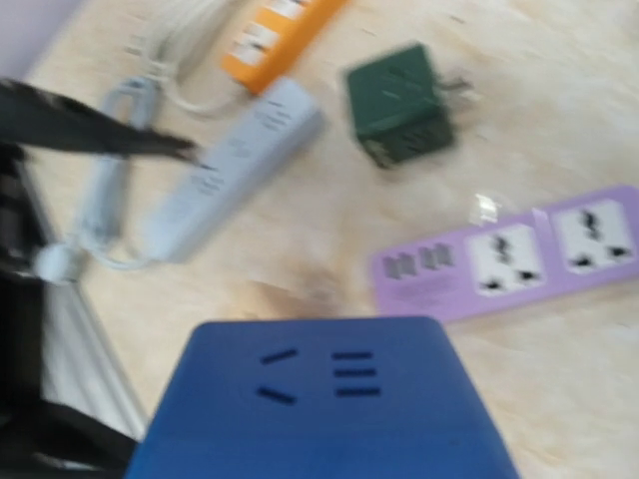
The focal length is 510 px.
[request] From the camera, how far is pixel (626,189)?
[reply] 246 millimetres.
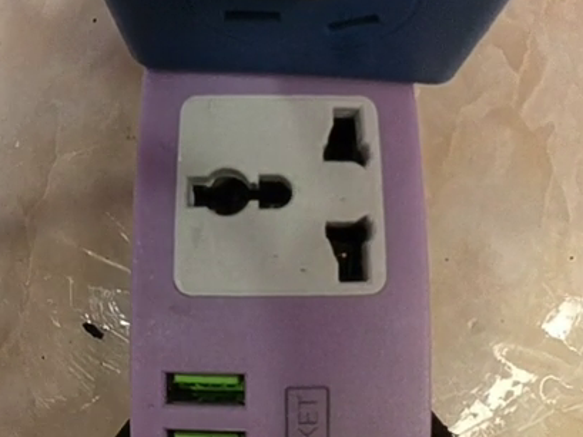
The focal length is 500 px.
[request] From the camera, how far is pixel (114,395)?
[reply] 102 millimetres.
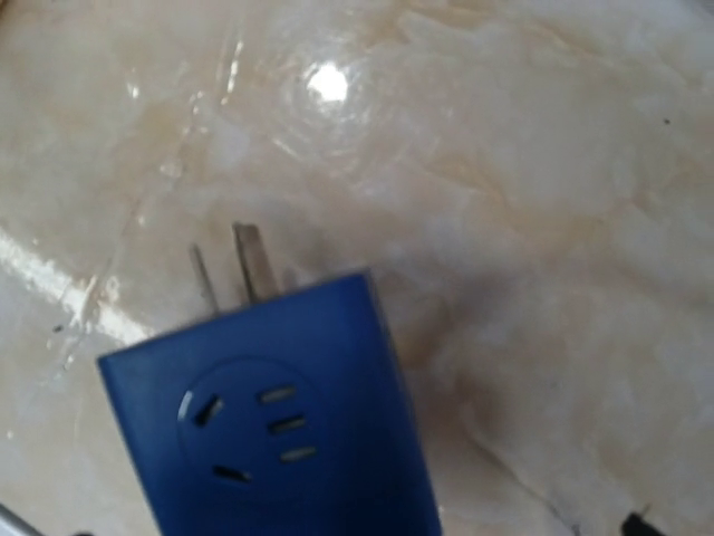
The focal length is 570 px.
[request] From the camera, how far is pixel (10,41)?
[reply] 168 millimetres.
